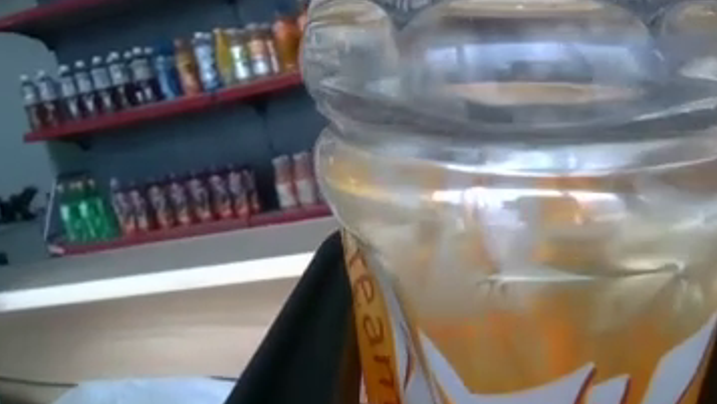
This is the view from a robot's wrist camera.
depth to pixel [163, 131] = 251.9 cm.
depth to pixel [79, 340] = 88.3 cm.
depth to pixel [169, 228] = 236.9 cm.
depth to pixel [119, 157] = 260.3 cm.
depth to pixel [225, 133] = 245.9 cm.
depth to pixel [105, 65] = 241.0 cm.
